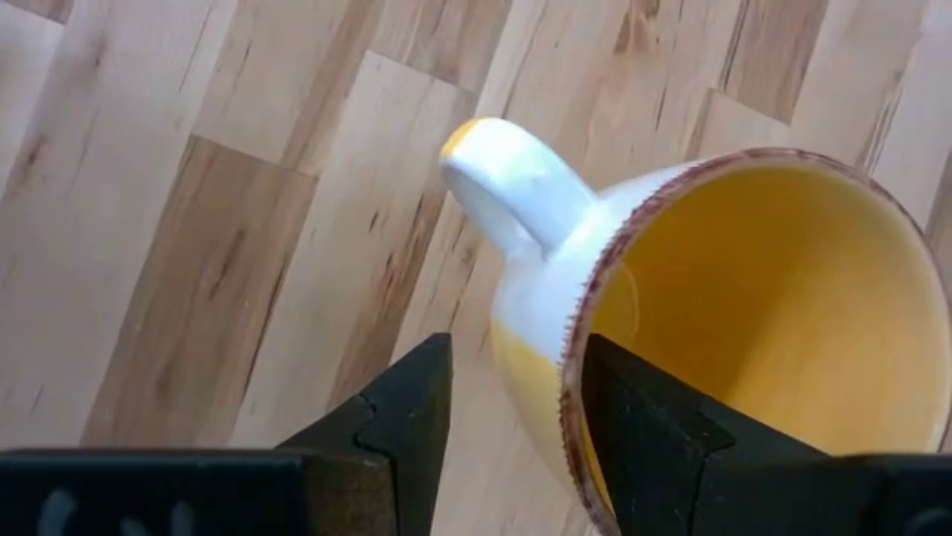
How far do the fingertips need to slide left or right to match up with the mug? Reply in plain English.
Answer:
6 centimetres to the right to line up with the mug.
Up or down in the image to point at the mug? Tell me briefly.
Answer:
Shift up, then it points at the mug.
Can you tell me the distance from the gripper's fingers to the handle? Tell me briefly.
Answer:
Something like 4 centimetres.
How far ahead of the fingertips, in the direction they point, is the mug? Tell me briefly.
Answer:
About 2 centimetres, forward only.
